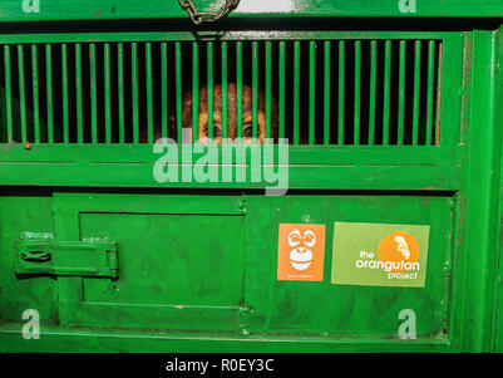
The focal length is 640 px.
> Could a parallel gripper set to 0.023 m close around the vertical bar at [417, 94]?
Yes.
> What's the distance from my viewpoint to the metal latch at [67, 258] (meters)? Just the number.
1.3
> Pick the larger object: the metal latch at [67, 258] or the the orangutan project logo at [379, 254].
metal latch
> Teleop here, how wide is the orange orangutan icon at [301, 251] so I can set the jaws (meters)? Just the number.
0.1
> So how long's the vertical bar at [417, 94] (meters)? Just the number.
0.2
